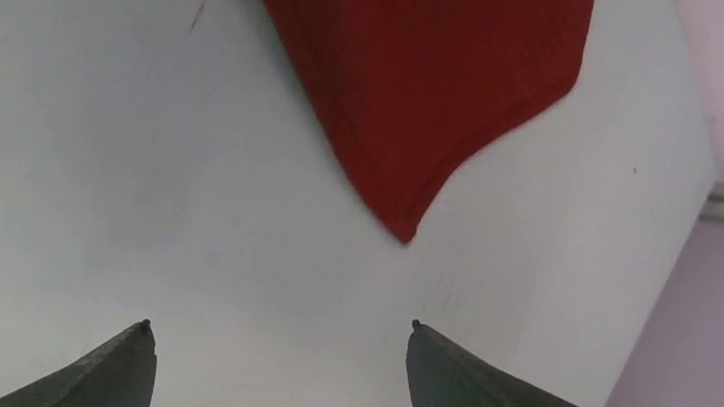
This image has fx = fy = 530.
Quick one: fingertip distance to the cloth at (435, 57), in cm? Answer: 14.0 cm
